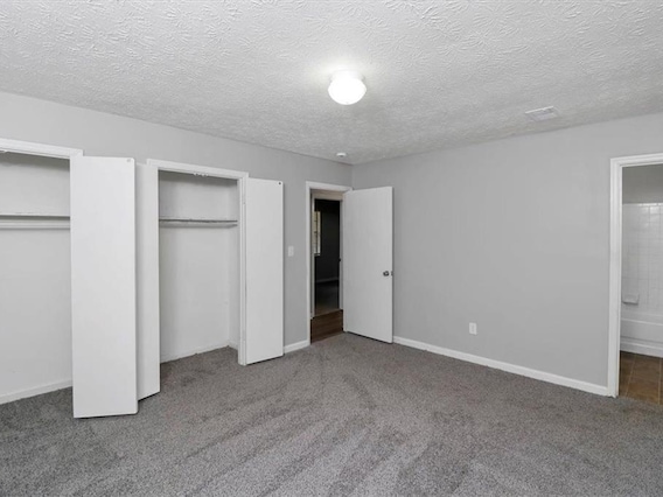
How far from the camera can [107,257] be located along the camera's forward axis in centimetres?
272

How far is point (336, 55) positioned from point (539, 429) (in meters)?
2.76

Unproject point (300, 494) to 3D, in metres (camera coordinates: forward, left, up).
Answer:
(1.90, 0.16, -1.30)

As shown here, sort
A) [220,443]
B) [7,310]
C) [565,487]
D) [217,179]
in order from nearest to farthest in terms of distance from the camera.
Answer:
[565,487]
[220,443]
[7,310]
[217,179]

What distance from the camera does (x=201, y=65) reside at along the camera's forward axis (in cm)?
208

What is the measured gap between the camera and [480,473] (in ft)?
6.71

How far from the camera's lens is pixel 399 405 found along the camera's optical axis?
2.86 meters

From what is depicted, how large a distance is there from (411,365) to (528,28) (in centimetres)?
306

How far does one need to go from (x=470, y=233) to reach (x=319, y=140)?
6.21 ft

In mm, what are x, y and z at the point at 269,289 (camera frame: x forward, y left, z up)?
(3944, 679, -452)

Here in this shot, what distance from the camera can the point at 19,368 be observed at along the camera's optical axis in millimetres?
3011

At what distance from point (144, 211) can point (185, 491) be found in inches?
80.7

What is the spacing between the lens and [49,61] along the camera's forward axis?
2.07 meters

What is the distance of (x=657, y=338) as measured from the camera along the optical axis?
4.00m

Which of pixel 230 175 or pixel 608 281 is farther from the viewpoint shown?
pixel 230 175

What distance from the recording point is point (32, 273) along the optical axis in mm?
3082

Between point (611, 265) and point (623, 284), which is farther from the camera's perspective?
point (623, 284)

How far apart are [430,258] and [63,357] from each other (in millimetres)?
3746

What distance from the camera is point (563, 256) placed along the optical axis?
324cm

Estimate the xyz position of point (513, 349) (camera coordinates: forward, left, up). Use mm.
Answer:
(3558, -1813, -1008)

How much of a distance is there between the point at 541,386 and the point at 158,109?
3995 millimetres

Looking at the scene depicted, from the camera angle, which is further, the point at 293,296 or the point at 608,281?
the point at 293,296

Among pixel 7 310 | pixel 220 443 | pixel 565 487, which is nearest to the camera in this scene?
pixel 565 487
